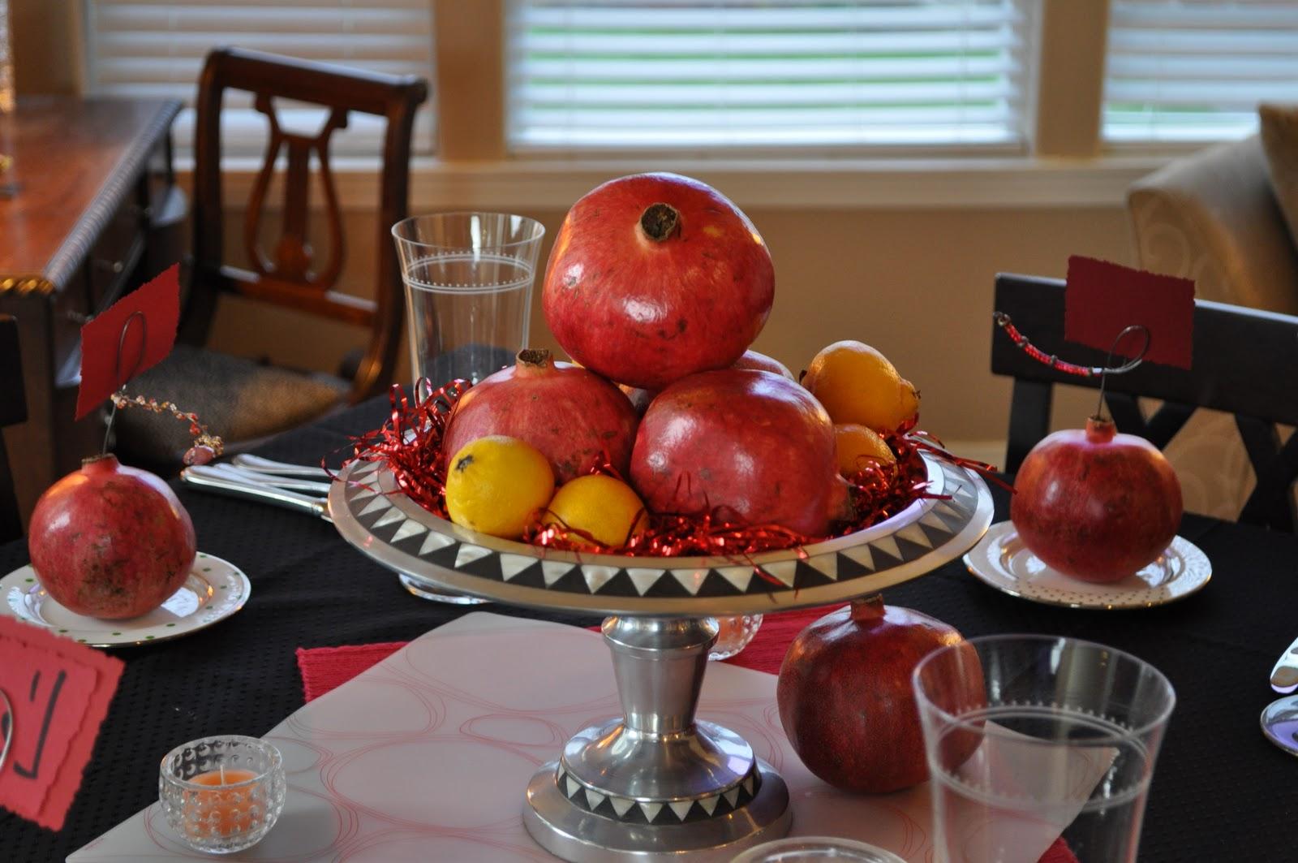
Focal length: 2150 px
I want to know how far the pomegranate at <655, 281> is from the point at <1158, 513>. In centimetres, please. Round it.
=> Approx. 39 centimeters.
between the white plate at <1084, 594> and the pomegranate at <655, 281> which is further from camera
=> The white plate.
Which one's nearer, the point at <1258, 708> or the clear drinking glass at <466, 290>?
=> The point at <1258, 708>.
Which is at a greater distance from the camera, the point at <824, 552> or the point at <1158, 513>?
=> The point at <1158, 513>.
Distance of the point at <649, 571> from the lens? In centimetres, please. Round it.
=> Approx. 95 centimeters.
Say how far the point at <1258, 708> is from the clear drinking glass at <466, 290>. In centimetres, please. Round it.
=> Approx. 53 centimeters.
Please estimate how far the point at <649, 571> lies from the white plate at <1084, 594>. In centimetres, please. Round it.
=> Approx. 41 centimeters.
